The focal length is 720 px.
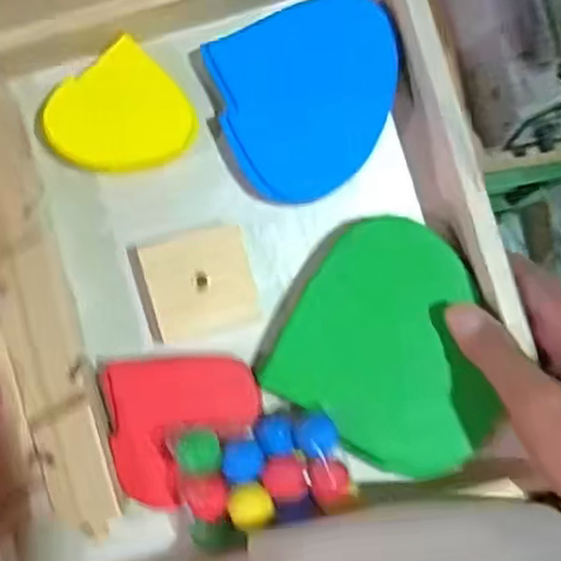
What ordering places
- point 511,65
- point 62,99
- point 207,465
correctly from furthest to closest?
point 511,65, point 62,99, point 207,465

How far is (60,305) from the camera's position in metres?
0.33

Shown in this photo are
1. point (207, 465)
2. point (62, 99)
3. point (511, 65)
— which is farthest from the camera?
point (511, 65)

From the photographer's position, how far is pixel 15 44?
1.143 feet

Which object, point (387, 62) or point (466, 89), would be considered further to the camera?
point (466, 89)

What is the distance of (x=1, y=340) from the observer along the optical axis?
316 millimetres

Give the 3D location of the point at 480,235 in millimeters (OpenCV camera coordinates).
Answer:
(91, -20, 337)

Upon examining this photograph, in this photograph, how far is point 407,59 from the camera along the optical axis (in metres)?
0.36

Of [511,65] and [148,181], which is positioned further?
[511,65]

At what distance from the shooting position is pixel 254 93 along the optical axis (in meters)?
0.35

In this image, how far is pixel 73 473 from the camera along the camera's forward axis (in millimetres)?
314

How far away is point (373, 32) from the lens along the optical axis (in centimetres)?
35.6

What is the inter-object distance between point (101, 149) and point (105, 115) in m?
0.02

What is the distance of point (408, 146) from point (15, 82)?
7.75 inches

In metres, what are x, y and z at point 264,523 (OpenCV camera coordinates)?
(-0.007, 0.110, 0.317)

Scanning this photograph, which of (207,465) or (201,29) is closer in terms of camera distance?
(207,465)

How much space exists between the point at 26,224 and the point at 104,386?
0.08 m

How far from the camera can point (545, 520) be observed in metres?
0.31

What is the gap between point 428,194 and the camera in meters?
0.37

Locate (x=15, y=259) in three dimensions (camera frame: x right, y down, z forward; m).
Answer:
(-0.122, -0.010, 0.323)

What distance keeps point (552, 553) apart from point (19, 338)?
25.1 centimetres

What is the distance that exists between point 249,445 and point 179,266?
91mm

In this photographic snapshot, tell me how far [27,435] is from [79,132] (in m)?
0.15
